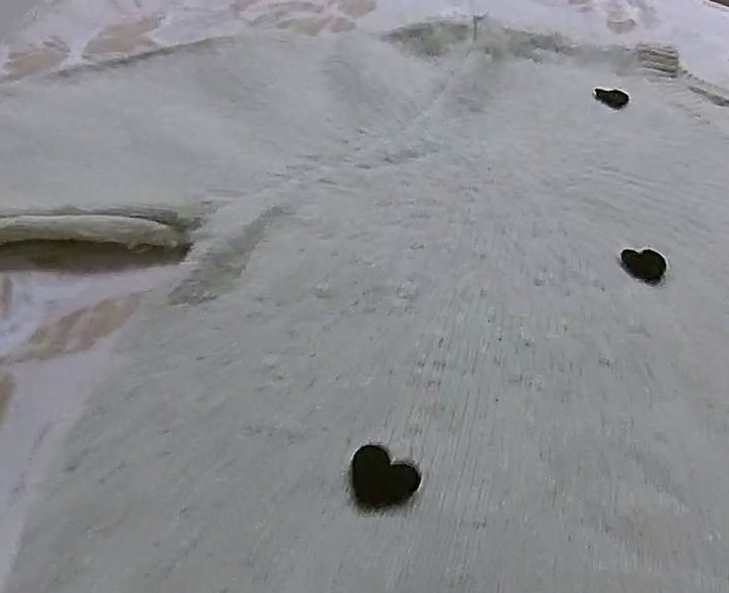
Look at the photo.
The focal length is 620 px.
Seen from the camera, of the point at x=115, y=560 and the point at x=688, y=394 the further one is the point at x=688, y=394.
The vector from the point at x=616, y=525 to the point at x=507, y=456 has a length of 4 centimetres.
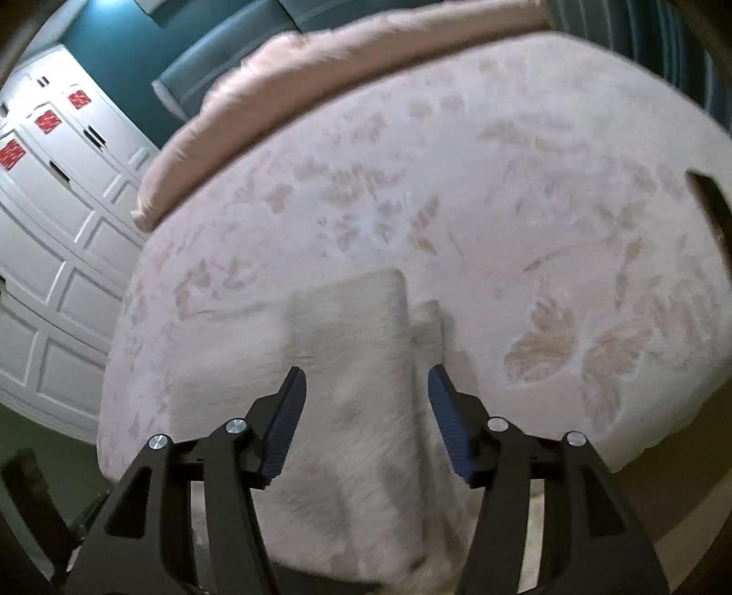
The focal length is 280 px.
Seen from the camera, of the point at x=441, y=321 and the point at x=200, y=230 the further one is the point at x=200, y=230.
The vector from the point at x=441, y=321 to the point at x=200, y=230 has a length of 52 centimetres.
